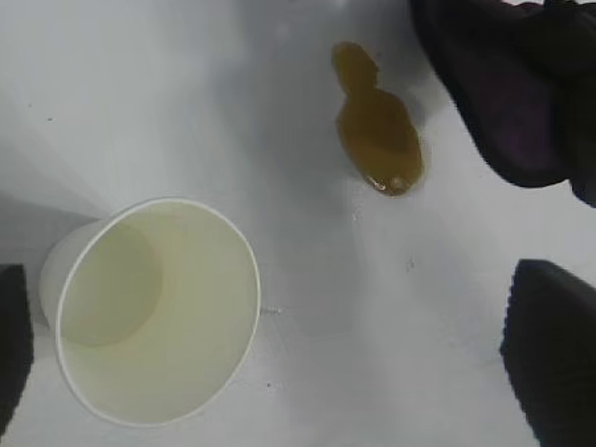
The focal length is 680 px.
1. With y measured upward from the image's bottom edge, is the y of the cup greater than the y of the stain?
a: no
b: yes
a
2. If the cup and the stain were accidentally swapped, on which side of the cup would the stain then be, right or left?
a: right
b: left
b
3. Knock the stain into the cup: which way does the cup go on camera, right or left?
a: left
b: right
a
